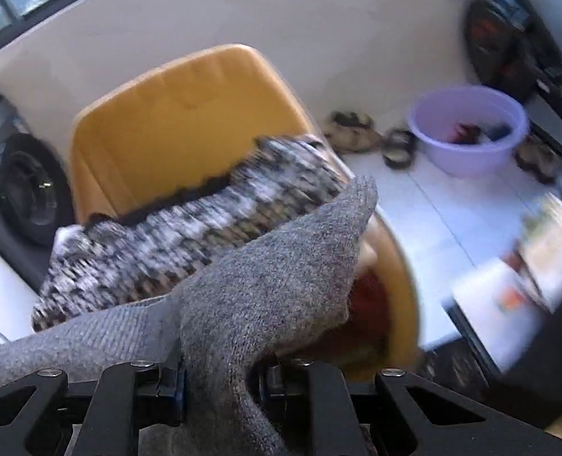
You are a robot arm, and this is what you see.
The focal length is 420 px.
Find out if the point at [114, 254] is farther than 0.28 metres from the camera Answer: Yes.
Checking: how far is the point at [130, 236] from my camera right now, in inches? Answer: 24.1 inches.
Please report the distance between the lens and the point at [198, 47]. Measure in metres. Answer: 1.619 metres.
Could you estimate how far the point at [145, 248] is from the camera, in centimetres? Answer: 56.8 centimetres.
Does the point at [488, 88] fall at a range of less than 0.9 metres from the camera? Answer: No.
